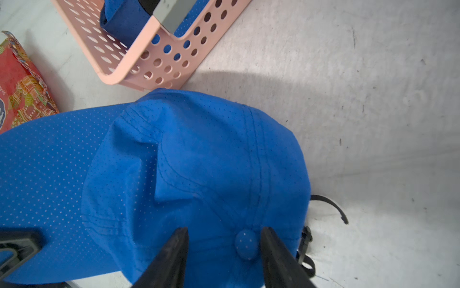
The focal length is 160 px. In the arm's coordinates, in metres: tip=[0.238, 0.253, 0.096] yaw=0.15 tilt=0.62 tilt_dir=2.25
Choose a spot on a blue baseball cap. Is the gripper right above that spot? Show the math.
Blue baseball cap: pixel (112, 175)
Spot straight below the gripper: (250, 199)
Gap right in the image ≈ -0.077 m
Gap up in the image ≈ 0.030 m
Image right, in the arm's axes = (cos(yaw), sin(yaw)) = (cos(0.15), sin(0.15)) = (0.989, 0.149)
Image up, in the arm's axes = (-sin(yaw), cos(yaw)) = (-0.149, 0.989)
Move = gap right × image right + gap up × image up = -0.077 × (0.989, 0.149) + 0.030 × (-0.149, 0.989) = (-0.081, 0.018) m
Target = tip + move = (0.238, 0.253) + (-0.081, 0.018) = (0.157, 0.271) m
Distance to move = √((-0.081)² + 0.018²) = 0.083 m
Lined up (within 0.02 m)? 0.083 ≥ 0.02, so no
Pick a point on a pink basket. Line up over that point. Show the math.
Pink basket: pixel (139, 67)
Spot straight below the gripper: (250, 199)
Gap right in the image ≈ -0.081 m
Gap up in the image ≈ 0.112 m
Image right, in the arm's axes = (cos(yaw), sin(yaw)) = (cos(0.15), sin(0.15)) = (0.989, 0.149)
Image up, in the arm's axes = (-sin(yaw), cos(yaw)) = (-0.149, 0.989)
Move = gap right × image right + gap up × image up = -0.081 × (0.989, 0.149) + 0.112 × (-0.149, 0.989) = (-0.097, 0.099) m
Target = tip + move = (0.238, 0.253) + (-0.097, 0.099) = (0.141, 0.352) m
Distance to move = √((-0.097)² + 0.099²) = 0.139 m
Lined up already (within 0.02 m)? 0.139 ≥ 0.02, so no
